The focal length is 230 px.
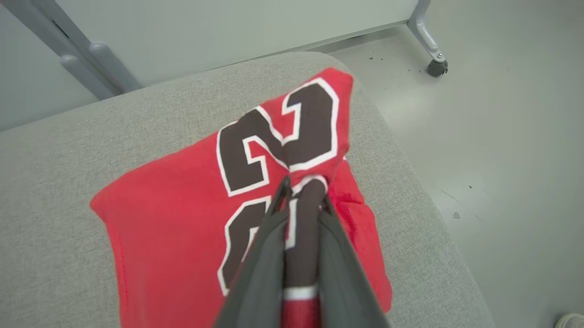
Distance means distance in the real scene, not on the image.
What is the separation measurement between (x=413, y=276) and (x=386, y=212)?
0.208ft

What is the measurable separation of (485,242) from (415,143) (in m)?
0.287

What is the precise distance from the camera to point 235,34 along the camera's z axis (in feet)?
1.930

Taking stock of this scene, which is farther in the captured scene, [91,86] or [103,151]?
[91,86]

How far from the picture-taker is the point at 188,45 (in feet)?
1.859

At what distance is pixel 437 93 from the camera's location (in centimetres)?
70.4

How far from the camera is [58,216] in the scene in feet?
0.714

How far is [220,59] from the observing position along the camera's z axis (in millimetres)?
636

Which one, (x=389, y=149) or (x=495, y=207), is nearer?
(x=389, y=149)

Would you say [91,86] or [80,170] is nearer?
[80,170]

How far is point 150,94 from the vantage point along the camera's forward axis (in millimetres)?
302

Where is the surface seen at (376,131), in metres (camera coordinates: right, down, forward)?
(0.104, -0.038, 0.274)

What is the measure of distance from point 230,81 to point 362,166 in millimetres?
210

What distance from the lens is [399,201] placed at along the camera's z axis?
0.238m

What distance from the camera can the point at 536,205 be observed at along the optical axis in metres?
0.559

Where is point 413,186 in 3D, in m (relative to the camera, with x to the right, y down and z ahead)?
(0.134, 0.027, 0.245)

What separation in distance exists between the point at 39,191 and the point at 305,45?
27.21 inches

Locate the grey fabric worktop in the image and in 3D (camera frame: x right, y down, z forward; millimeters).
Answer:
(54,151), at (-278, -13, 253)
